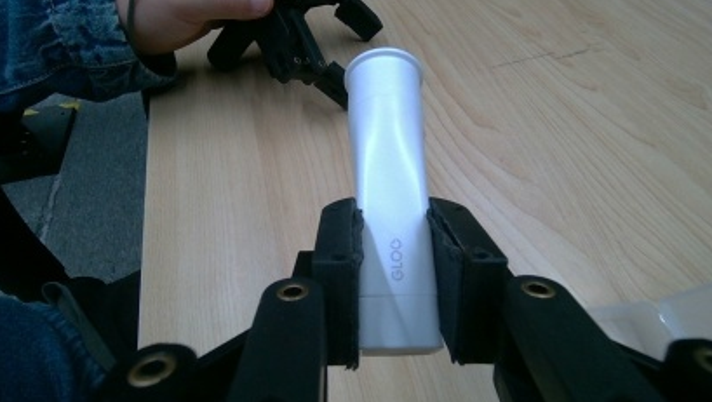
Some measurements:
depth of pixel <25, 145> (millimetres):
1161
depth to pixel <246, 25> (millimetres):
294
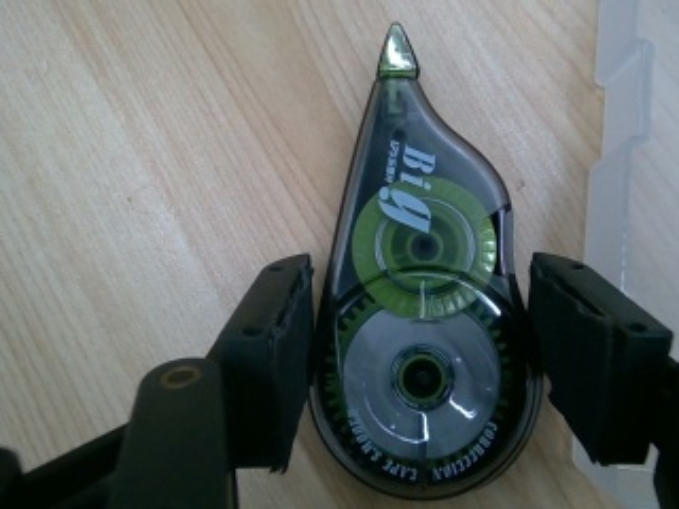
depth of pixel <629, 391> (millimetres):
63
depth to pixel <565, 285> (millimetres):
76
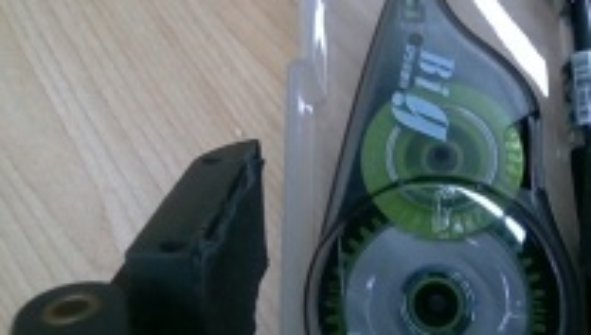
depth of pixel <390, 143> (millimetres):
95
depth to pixel <456, 35> (millimetres):
99
